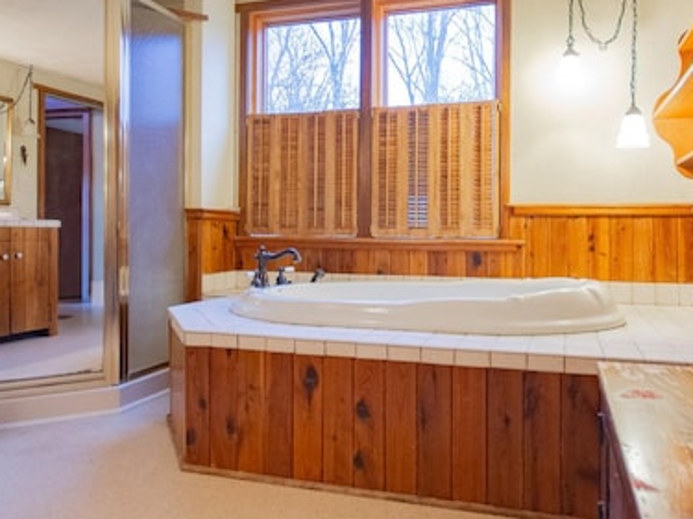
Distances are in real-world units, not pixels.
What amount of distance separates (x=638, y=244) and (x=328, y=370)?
5.43 ft

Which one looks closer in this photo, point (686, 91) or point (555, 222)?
point (686, 91)

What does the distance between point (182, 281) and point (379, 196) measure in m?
1.19

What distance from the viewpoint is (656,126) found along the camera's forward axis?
2.18 m

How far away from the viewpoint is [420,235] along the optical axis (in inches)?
111

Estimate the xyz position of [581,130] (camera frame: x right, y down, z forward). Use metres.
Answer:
(1.16, -0.64, 2.49)

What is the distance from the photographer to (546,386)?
4.86 ft

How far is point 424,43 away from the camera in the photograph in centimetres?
284

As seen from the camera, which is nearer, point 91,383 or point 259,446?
point 259,446

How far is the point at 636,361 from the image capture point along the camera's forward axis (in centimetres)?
139

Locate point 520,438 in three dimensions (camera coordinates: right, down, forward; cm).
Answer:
(51, 52, 152)

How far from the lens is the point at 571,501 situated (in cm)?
149

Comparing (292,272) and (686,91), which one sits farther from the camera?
(292,272)

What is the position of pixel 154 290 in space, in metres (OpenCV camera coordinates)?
(-0.96, 0.15, 2.92)

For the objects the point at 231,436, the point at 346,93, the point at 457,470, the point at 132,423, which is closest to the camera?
the point at 457,470

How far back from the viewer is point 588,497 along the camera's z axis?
1465 mm

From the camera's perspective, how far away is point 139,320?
2828 mm

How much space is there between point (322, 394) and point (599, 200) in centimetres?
165

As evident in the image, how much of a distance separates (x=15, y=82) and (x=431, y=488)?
3.53m

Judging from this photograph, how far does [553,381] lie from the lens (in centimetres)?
147

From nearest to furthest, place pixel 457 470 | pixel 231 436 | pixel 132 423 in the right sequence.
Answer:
1. pixel 457 470
2. pixel 231 436
3. pixel 132 423

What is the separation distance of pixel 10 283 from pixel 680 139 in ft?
12.7

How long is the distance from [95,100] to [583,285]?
2518mm
